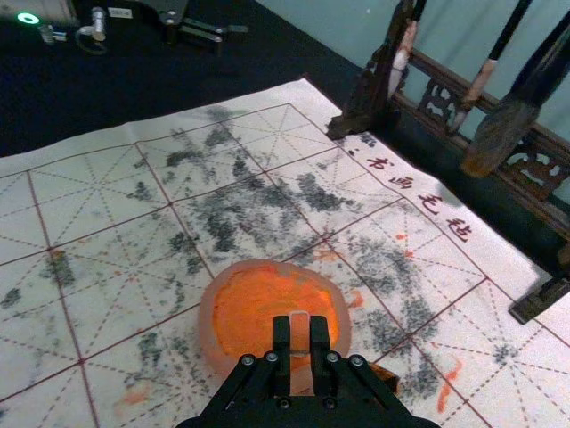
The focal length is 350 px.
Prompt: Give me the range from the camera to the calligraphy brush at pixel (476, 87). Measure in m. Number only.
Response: 0.275

